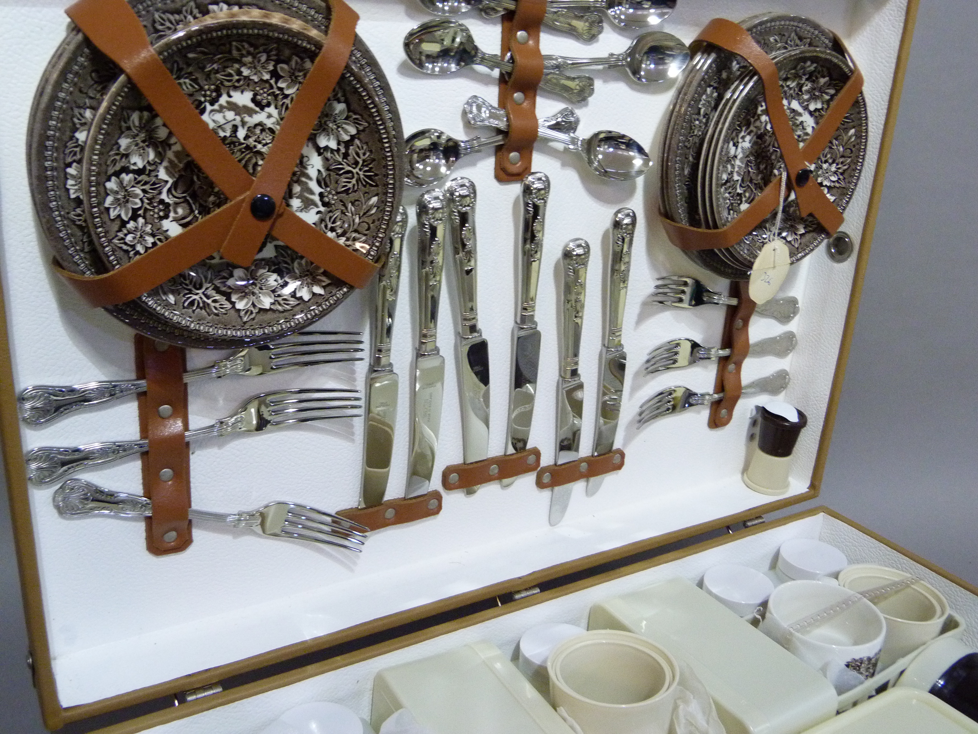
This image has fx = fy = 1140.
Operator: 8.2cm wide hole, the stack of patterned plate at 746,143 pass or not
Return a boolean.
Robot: False
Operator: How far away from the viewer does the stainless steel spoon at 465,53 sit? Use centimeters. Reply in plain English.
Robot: Relative to the camera, the stainless steel spoon at 465,53 sits at a depth of 66.5cm.
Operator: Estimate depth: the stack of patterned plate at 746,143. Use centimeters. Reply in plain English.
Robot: The stack of patterned plate at 746,143 appears at a camera distance of 75.9cm.
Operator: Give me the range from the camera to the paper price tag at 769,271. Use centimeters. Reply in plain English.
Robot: In this image, the depth of the paper price tag at 769,271 is roughly 77.7cm.
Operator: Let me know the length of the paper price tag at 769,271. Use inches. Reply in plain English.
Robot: The span of the paper price tag at 769,271 along its longest direction is 1.8in.
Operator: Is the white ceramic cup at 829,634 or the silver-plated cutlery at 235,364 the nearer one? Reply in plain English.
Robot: Between the white ceramic cup at 829,634 and the silver-plated cutlery at 235,364, the one closer to the camera is the silver-plated cutlery.
